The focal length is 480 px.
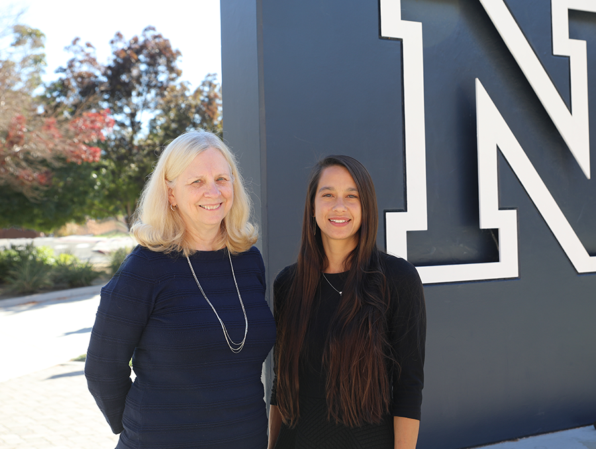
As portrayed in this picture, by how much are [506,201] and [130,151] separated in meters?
15.8

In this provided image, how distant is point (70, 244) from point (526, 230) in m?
30.1

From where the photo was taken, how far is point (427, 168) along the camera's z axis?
3754 millimetres

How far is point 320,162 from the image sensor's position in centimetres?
219

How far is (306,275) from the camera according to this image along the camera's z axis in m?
2.12

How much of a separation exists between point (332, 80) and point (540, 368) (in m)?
2.89

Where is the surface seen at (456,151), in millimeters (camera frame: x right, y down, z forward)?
(1257, -580, 3842)

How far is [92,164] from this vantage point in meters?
15.1

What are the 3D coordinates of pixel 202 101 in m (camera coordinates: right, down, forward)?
(-3.44, -4.45, 17.56)

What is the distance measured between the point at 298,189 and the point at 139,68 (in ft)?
55.4

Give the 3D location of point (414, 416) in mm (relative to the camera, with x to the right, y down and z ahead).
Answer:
(454, 749, 1895)

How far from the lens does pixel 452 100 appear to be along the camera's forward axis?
383cm

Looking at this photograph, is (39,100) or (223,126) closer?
(223,126)

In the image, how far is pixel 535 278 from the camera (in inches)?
158

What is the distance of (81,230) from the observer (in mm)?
49688

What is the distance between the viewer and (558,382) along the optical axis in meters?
4.09

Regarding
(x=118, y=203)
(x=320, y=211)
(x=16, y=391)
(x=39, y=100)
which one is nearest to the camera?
(x=320, y=211)

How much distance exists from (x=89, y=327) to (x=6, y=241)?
76.3 feet

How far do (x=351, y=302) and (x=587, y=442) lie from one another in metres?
3.11

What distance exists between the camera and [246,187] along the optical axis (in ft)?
11.4

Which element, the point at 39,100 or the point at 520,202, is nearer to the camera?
the point at 520,202

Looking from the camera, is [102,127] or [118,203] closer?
[102,127]

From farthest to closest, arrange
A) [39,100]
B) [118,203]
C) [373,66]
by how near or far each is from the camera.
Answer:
[118,203]
[39,100]
[373,66]
